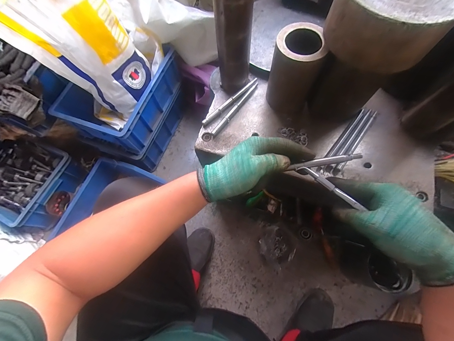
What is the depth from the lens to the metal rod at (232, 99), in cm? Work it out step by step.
Edges: (202, 125), (257, 79)
Physical span across the line of sight ≈ 15.7 cm
Span in the image = sqrt((257 - 202)^2 + (125 - 79)^2) = 72 px
Focal length ≈ 210 px
Distance = focal length * physical span / span in the image = 210 * 15.7 / 72 = 45.8 cm
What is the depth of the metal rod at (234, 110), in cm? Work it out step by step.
Edges: (258, 83), (212, 136)
Physical span across the line of sight ≈ 15.3 cm
Span in the image = sqrt((258 - 212)^2 + (136 - 83)^2) = 70 px
Distance = focal length * physical span / span in the image = 210 * 15.3 / 70 = 45.9 cm
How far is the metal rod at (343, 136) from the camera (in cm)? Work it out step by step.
Edges: (365, 109), (330, 156)
Physical span across the line of sight ≈ 11.8 cm
Span in the image = sqrt((365 - 330)^2 + (156 - 109)^2) = 59 px
Distance = focal length * physical span / span in the image = 210 * 11.8 / 59 = 42.0 cm
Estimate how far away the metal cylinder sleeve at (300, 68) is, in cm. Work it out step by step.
Edges: (305, 21), (287, 113)
Physical span across the line of sight ≈ 17.7 cm
Span in the image = sqrt((305 - 287)^2 + (113 - 21)^2) = 94 px
Distance = focal length * physical span / span in the image = 210 * 17.7 / 94 = 39.5 cm
